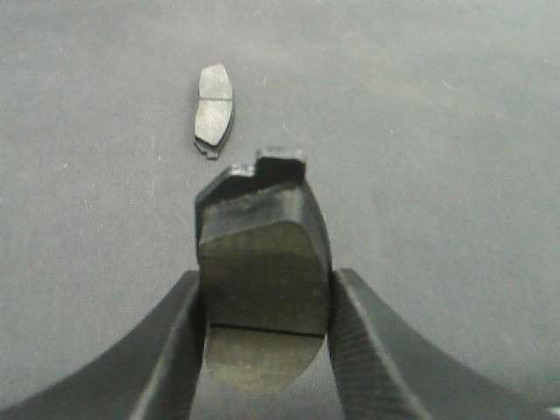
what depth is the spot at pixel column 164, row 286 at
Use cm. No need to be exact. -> Approx. 34 centimetres
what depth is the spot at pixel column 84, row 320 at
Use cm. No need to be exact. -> Approx. 32 centimetres
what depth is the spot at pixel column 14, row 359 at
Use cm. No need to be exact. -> Approx. 31 centimetres
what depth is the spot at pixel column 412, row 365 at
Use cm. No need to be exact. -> Approx. 7 centimetres
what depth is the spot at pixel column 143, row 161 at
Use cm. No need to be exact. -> Approx. 39 centimetres
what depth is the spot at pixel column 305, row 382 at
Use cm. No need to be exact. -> Approx. 32 centimetres
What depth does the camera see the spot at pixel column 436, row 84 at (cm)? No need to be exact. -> Approx. 48 centimetres
